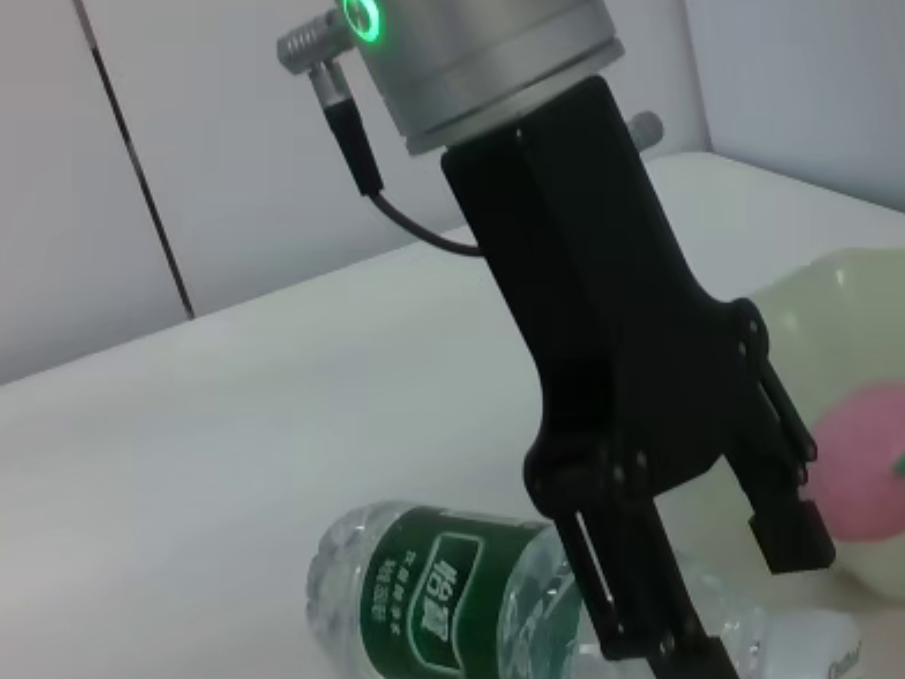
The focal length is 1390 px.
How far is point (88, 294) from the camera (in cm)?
86.8
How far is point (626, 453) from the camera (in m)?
0.323
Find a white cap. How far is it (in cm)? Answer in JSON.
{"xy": [816, 647], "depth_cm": 37.9}
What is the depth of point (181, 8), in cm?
83.2
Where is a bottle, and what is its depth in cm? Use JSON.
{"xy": [439, 601], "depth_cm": 42.5}
